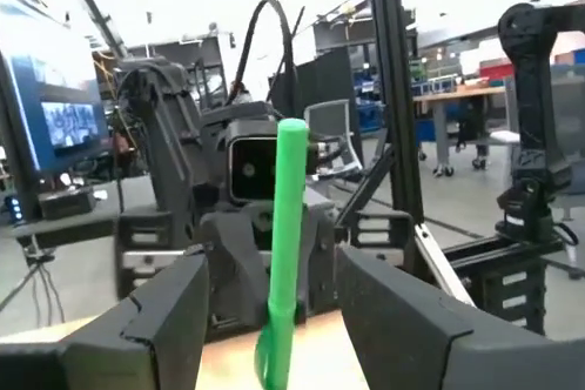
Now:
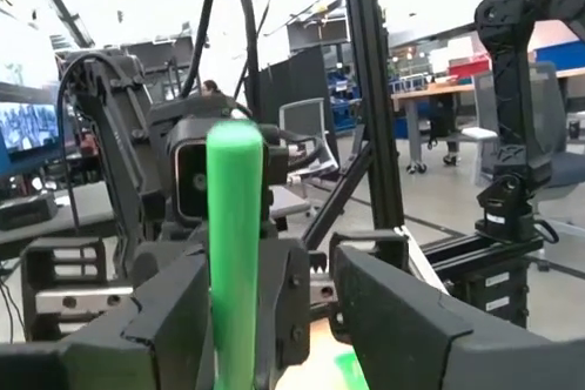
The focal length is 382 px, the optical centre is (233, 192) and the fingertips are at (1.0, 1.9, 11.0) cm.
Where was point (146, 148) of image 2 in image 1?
[193, 147]
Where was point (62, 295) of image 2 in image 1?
[143, 254]
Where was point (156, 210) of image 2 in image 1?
[204, 200]
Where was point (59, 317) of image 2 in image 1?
[135, 273]
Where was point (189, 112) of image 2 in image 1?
[235, 116]
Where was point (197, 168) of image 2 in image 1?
[246, 159]
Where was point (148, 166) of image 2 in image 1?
[196, 162]
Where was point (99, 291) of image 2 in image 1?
[169, 252]
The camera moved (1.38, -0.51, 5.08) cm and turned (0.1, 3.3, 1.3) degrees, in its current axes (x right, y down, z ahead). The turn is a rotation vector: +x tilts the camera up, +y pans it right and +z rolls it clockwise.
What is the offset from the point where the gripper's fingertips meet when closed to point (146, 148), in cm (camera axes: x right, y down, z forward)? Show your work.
In image 1: (193, 147)
Lens distortion: small
With the camera's turn undone = (193, 147) rotated by (-0.1, -3.3, -1.3) degrees = (170, 149)
Disparity in x = 170 − 146 = 24 px
Pixels from centre = 170 − 233 = -63 px
Depth = (focal length × move right − pixels from centre × move ahead) / disparity = (382 × 1.38 − (-63) × 5.08) / 24 = (527.16 − (-320.04)) / 24 = 847.2 / 24 = 35.3 cm
Right of the camera = (x − centre x) × depth / focal length = (146 − 233) × 35.3 / 382 = -8.0 cm
Down from the camera = (y − centre y) × depth / focal length = (148 − 192) × 35.3 / 382 = -4.1 cm
Offset = (right, down, depth) − fingertips = (-8.0, -4.1, 35.3) − (1.0, 1.9, 11.0) = (-9.0, -6.0, 24.3) cm
Would the fingertips close on that exact spot? no
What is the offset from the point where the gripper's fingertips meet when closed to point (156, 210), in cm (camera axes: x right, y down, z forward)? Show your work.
In image 1: (204, 200)
Lens distortion: small
With the camera's turn undone = (204, 200) rotated by (-0.1, -3.3, -1.3) degrees = (182, 202)
Disparity in x = 182 − 156 = 26 px
Pixels from centre = 182 − 233 = -51 px
Depth = (focal length × move right − pixels from centre × move ahead) / disparity = (382 × 1.38 − (-51) × 5.08) / 26 = (527.16 − (-259.08)) / 26 = 786.24 / 26 = 30.2 cm
Right of the camera = (x − centre x) × depth / focal length = (156 − 233) × 30.2 / 382 = -6.1 cm
Down from the camera = (y − centre y) × depth / focal length = (210 − 192) × 30.2 / 382 = 1.4 cm
Offset = (right, down, depth) − fingertips = (-6.1, 1.4, 30.2) − (1.0, 1.9, 11.0) = (-7.1, -0.5, 19.2) cm
Would the fingertips close on that exact spot? no
